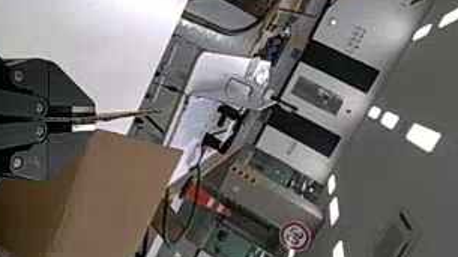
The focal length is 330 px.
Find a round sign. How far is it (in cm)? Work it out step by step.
Position in the image: (295, 230)
Edges: (280, 231), (310, 241)
Size in pixels = √((310 - 280)² + (241 - 231)²) = 32 px
True size ≈ 45.4 cm
Distance from the camera = focal length · true size / size in pixels = 330 · 45.4 / 32 = 468.2 cm
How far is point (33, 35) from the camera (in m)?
0.312
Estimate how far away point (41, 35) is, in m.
0.318
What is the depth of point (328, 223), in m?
7.498
